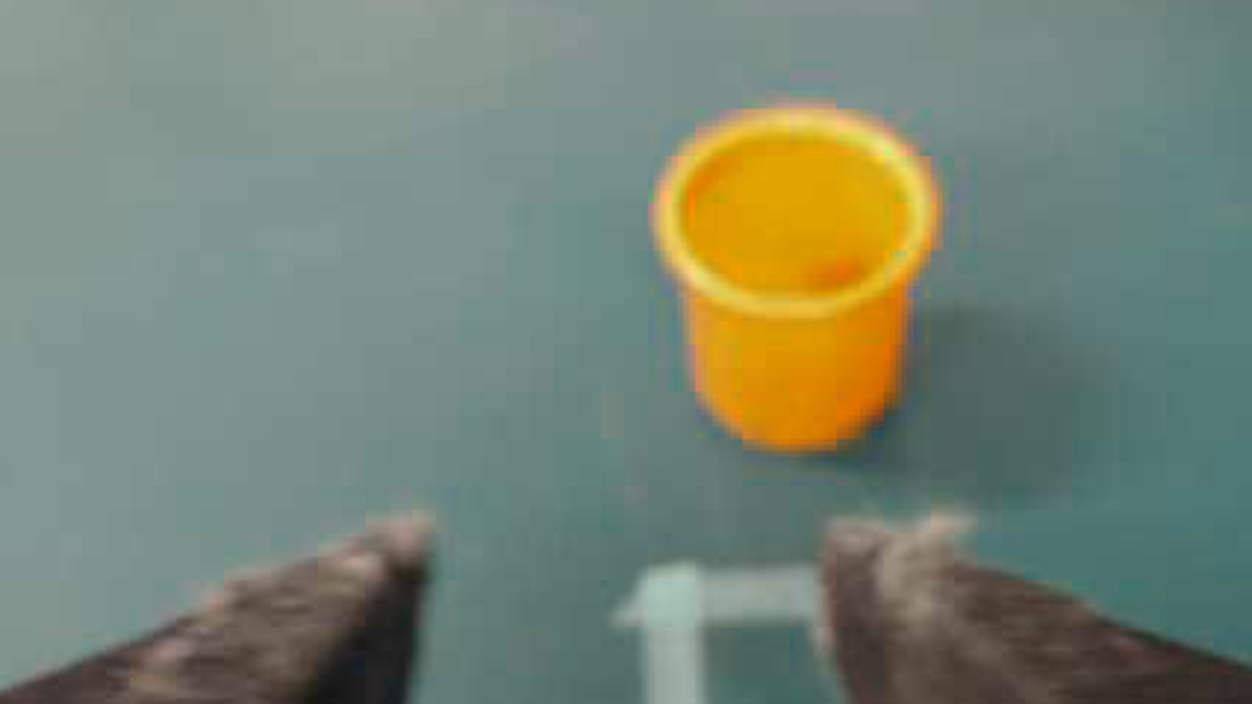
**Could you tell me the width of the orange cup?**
2.2 inches

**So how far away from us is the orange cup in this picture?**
17.6 inches

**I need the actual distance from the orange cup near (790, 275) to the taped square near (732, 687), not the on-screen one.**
4.0 inches

